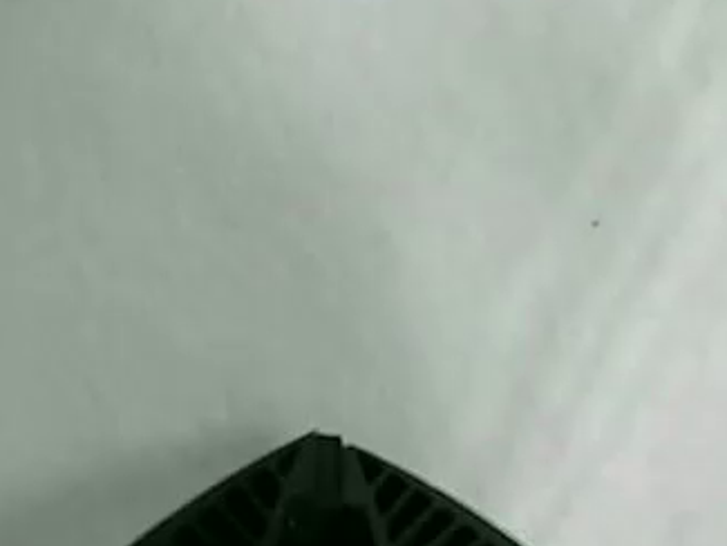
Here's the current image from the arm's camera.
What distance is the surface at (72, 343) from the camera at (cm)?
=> roughly 13.8 cm
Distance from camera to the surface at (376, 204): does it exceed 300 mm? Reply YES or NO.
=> NO
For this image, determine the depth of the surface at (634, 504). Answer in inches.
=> roughly 5.0 in
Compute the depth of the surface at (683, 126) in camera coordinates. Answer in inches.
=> roughly 4.9 in
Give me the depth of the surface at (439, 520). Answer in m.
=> roughly 0.108 m
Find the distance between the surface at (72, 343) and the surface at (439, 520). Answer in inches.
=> roughly 2.3 in
